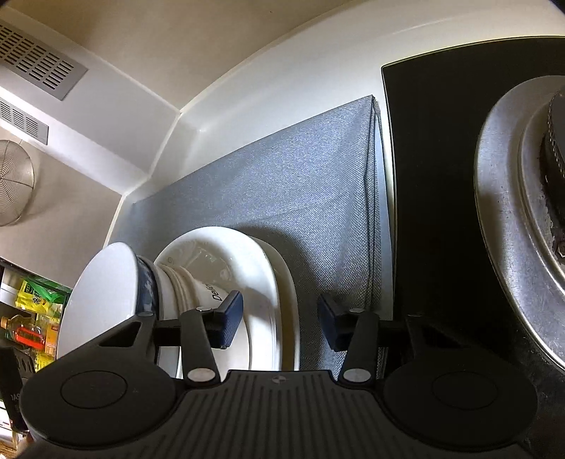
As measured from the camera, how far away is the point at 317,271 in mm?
164

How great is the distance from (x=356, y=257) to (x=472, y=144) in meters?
0.106

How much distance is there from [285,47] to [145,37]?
0.227 meters

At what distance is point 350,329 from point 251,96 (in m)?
0.388

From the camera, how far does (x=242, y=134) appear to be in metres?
0.345

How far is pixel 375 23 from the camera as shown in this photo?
0.231 m

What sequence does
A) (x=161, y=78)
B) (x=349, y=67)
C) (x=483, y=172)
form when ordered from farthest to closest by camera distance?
(x=161, y=78)
(x=349, y=67)
(x=483, y=172)

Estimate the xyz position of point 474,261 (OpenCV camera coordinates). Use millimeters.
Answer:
(99, 14, 107)

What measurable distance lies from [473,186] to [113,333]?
0.598 ft

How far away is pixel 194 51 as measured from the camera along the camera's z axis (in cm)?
32.8

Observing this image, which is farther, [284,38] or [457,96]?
[284,38]

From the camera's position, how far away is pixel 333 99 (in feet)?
0.803

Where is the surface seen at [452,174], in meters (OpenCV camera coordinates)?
(0.104, -0.035, 0.131)

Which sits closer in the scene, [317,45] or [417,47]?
[417,47]

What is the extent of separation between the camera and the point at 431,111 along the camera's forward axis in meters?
0.156

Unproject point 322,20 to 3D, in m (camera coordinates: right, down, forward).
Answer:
(0.056, -0.272, 0.256)

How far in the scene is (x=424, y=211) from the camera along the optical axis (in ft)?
0.448

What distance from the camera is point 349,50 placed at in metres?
0.267

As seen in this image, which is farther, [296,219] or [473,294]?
[296,219]

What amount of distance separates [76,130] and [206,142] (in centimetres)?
23.2

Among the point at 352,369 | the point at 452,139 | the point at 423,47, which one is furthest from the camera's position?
the point at 423,47

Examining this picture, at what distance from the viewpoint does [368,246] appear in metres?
0.147

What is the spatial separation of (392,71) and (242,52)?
0.239 metres
